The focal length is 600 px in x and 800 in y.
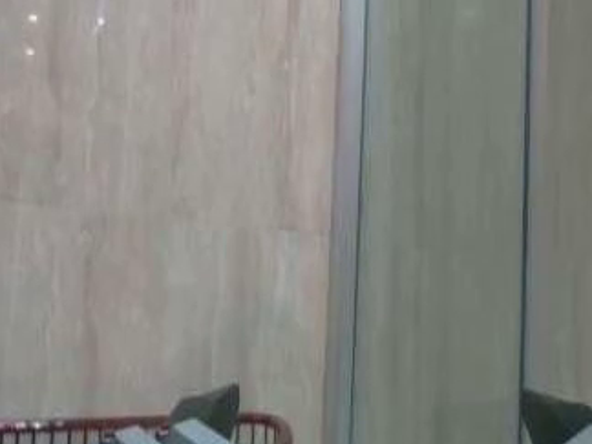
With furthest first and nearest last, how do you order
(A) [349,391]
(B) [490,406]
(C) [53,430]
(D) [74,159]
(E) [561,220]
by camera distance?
1. (A) [349,391]
2. (D) [74,159]
3. (C) [53,430]
4. (B) [490,406]
5. (E) [561,220]

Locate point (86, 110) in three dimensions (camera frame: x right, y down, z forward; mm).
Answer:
(-277, -112, 825)

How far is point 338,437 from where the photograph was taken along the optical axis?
35.82 inches

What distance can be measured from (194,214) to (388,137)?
0.297 meters

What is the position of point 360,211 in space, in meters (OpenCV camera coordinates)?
(0.105, -0.013, 0.929)

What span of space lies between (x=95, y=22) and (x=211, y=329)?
35.6 cm

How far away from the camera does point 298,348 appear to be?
0.929 metres

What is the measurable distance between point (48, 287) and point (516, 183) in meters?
0.591

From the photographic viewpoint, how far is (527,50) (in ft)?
2.064

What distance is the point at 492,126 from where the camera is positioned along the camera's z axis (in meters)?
0.675

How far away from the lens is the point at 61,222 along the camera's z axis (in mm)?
809

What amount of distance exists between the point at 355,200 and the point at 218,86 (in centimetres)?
24.5

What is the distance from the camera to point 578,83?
58.9 cm

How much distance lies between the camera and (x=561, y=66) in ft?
1.976

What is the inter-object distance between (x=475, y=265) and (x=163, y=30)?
1.648 ft

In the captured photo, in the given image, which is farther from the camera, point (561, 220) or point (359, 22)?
point (359, 22)

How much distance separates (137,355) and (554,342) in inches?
21.35

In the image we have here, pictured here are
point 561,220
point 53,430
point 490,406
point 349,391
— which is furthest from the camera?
point 349,391

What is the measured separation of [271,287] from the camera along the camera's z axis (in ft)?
3.005

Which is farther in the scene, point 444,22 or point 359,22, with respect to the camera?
point 359,22

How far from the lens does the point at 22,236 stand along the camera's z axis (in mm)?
793

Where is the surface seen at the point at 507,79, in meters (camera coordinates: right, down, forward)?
(0.243, -0.123, 0.660)

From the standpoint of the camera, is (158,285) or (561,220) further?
(158,285)
